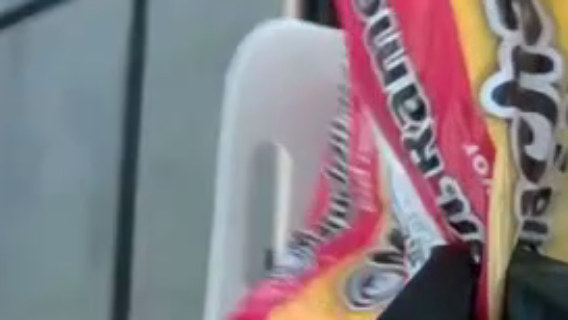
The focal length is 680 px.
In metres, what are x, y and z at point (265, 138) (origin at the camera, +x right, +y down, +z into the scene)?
(-0.006, -0.008, 0.267)

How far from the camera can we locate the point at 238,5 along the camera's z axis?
160.2cm

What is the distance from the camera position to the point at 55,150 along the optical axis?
204.2cm

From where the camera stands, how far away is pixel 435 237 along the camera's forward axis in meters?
0.102

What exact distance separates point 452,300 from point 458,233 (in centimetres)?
2.0

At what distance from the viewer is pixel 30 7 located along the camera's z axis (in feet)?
7.571

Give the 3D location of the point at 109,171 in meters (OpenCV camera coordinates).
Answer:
(-0.434, 0.030, 1.834)

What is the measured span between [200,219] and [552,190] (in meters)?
1.476

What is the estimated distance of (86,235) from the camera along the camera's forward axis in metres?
1.852

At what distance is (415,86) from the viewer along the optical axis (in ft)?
0.346

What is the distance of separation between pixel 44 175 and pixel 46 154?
0.063 m

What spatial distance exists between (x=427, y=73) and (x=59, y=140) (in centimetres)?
203.3

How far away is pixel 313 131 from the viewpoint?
0.886ft

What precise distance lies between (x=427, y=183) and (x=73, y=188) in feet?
6.304

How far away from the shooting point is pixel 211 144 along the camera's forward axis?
157.5 centimetres

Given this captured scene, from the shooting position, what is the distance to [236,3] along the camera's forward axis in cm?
160.4

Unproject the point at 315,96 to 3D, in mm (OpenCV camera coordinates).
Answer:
(13, -25, 269)
